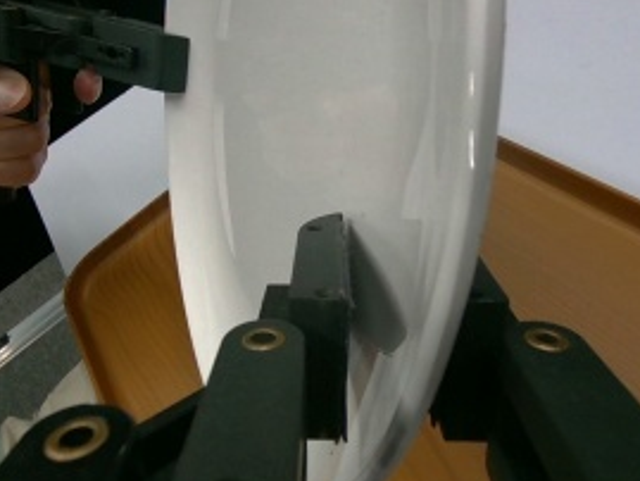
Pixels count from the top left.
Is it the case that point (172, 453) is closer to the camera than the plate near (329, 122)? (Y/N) Y
